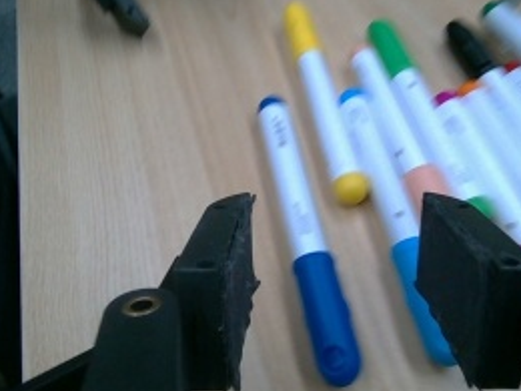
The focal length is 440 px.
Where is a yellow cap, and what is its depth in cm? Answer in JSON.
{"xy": [295, 17], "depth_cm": 24.6}
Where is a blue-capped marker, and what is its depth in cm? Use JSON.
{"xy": [325, 305], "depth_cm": 15.6}
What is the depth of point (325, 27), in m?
0.27
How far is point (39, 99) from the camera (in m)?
0.23
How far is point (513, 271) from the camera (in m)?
0.07
